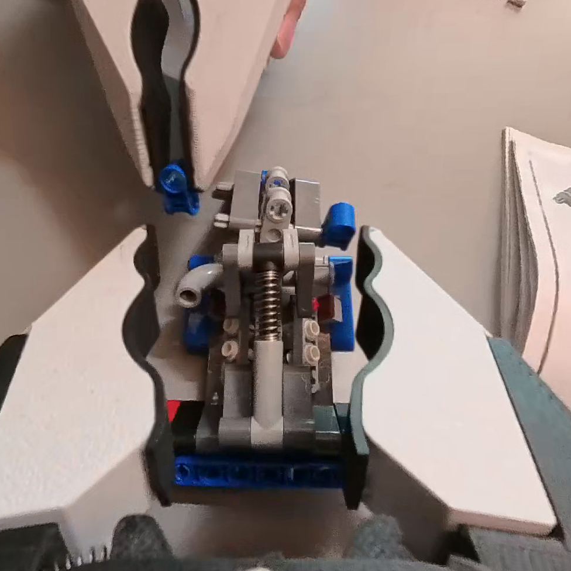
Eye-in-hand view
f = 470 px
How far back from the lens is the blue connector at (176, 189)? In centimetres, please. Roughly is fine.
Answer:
13cm.
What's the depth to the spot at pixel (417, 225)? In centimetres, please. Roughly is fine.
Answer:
Roughly 21cm from the viewpoint.
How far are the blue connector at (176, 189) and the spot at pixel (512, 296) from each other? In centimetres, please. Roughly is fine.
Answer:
approx 14cm
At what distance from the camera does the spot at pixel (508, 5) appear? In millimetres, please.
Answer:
289mm.
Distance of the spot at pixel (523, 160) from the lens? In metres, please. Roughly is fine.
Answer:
0.22m.
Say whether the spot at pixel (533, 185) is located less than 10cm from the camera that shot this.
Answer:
No.
